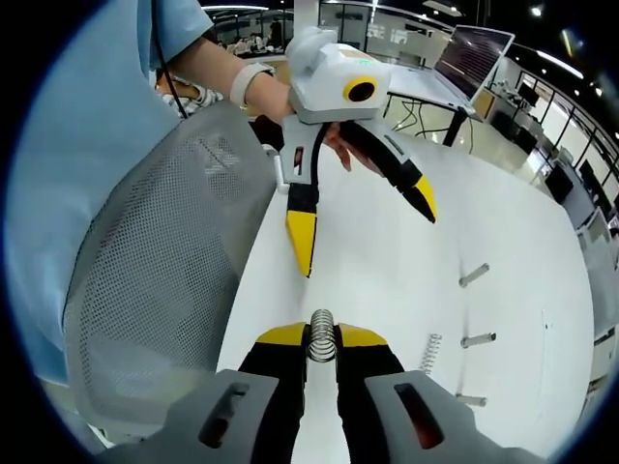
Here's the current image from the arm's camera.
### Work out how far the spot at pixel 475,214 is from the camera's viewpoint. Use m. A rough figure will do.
Approximately 0.32 meters.

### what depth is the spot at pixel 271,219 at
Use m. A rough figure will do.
It's roughly 0.30 meters from the lens.

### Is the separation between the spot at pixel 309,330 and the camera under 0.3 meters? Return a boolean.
true

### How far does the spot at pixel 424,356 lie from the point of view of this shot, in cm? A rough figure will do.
19 centimeters.

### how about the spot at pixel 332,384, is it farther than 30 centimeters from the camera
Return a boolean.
false

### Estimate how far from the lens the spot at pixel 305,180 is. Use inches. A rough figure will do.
Looks like 6 inches.

